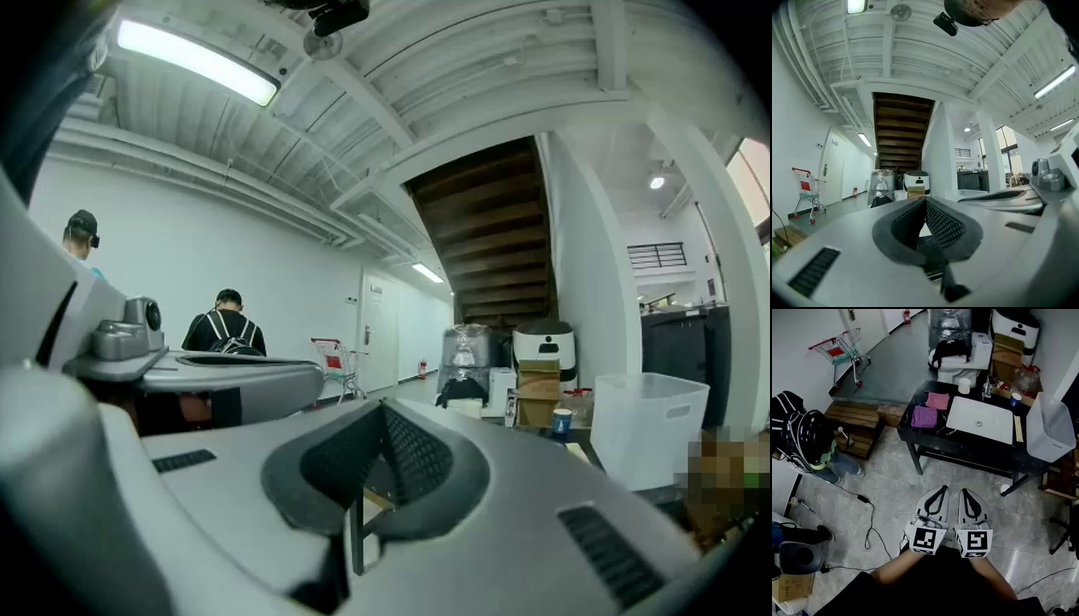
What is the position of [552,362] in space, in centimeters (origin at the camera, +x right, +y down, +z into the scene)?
(126.0, 41.3, 112.7)

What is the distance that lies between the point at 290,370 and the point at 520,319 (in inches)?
120.21

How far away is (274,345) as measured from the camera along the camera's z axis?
190.3cm

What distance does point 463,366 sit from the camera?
5.668ft

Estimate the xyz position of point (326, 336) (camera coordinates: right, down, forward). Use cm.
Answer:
(-78.8, 38.6, 246.0)

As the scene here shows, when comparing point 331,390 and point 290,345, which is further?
point 331,390

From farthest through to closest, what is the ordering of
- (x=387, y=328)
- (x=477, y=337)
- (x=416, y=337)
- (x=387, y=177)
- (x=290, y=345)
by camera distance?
(x=416, y=337) → (x=387, y=328) → (x=290, y=345) → (x=477, y=337) → (x=387, y=177)

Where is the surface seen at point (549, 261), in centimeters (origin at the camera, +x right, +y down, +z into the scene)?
(182.1, -51.0, 167.9)

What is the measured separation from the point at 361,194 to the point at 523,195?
5.272 feet

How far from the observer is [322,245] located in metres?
2.507

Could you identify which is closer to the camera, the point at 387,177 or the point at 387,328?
the point at 387,177

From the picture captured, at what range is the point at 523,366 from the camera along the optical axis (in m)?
1.294

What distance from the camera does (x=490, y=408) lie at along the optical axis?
120.5 cm

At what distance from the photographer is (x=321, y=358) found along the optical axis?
234.5 centimetres

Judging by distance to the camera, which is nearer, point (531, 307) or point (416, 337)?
point (531, 307)

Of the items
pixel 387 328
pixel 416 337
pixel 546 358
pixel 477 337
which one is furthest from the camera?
pixel 416 337

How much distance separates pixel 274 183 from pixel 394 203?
1.419m

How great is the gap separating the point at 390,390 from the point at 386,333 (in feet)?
3.372

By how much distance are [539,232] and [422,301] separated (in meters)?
3.227

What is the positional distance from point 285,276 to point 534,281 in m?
2.979

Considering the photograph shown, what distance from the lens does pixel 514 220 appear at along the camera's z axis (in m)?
1.588

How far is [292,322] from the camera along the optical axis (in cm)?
210.9

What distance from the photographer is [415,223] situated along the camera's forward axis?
224.9 cm
